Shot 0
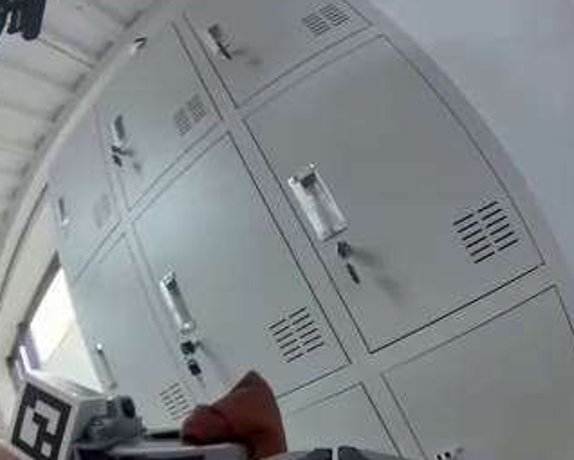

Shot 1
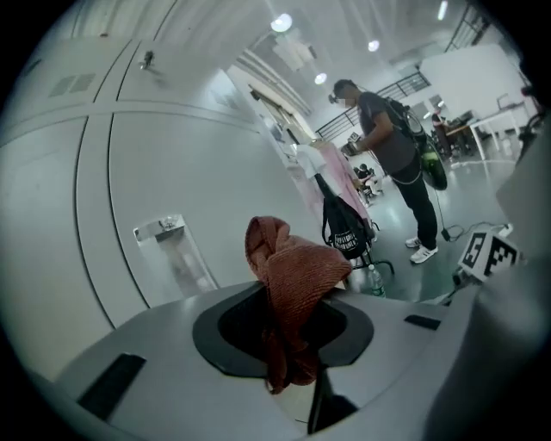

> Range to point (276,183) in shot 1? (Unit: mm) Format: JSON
{"result_mm": 231}
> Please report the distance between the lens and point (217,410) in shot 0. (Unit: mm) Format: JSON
{"result_mm": 160}
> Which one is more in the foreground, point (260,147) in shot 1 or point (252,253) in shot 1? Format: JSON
{"result": "point (252,253) in shot 1"}
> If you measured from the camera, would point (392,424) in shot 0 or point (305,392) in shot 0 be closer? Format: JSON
{"result": "point (392,424) in shot 0"}
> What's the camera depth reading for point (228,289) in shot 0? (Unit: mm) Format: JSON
{"result_mm": 417}
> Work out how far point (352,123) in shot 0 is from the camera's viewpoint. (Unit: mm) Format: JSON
{"result_mm": 393}
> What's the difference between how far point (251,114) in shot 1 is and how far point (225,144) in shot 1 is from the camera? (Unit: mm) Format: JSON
{"result_mm": 108}
